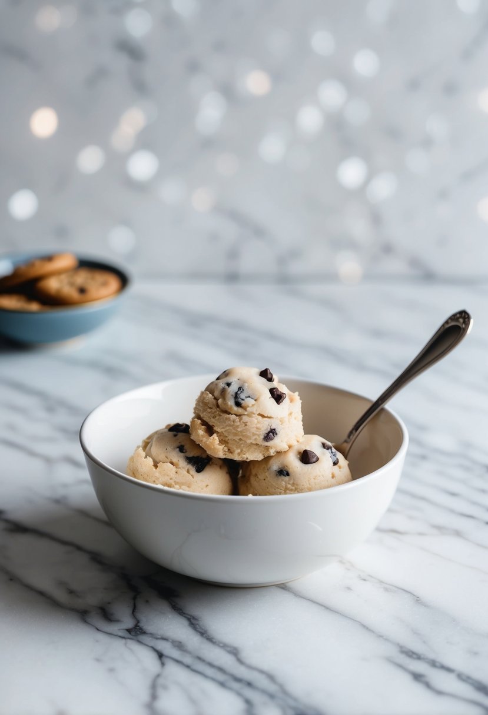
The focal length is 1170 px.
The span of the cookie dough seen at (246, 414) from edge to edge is 5.1 cm.
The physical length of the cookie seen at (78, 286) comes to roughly 6.2 cm.
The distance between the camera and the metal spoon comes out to 60.5 cm.
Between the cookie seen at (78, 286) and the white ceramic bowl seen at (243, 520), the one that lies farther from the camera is the cookie.
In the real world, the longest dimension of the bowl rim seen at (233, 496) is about 14.0 cm.
